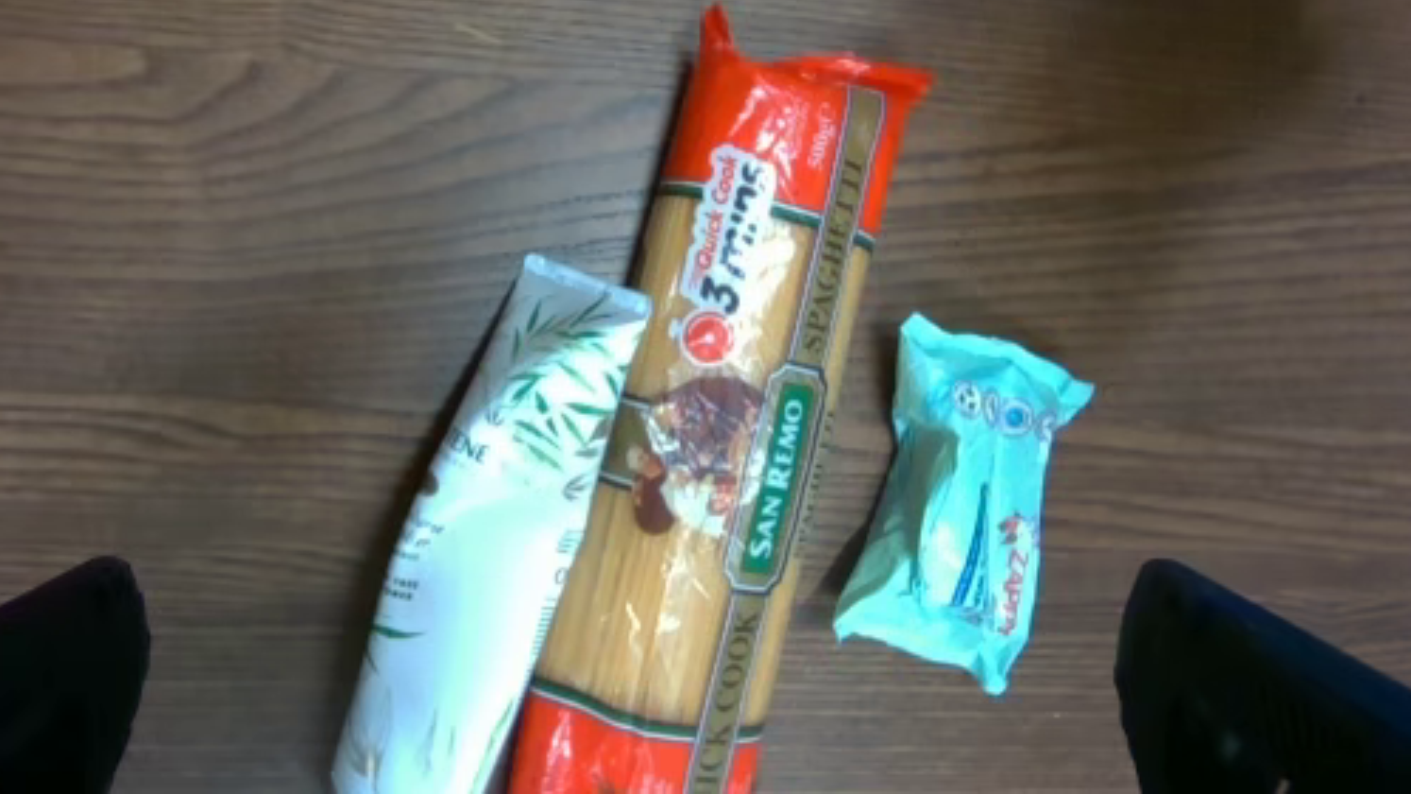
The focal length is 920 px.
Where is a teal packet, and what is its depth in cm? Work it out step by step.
Location: (939, 596)
Opposite edges: (919, 656), (1002, 341)
Apparent span = √((1002 − 919)² + (656 − 341)²) = 326 px
Physical span ≈ 11.6 cm
Distance = focal length × physical span ÷ apparent span = 920 × 11.6 ÷ 326 = 32.7 cm
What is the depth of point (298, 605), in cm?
32.5
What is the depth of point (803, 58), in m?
0.329
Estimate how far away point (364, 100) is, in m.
0.338
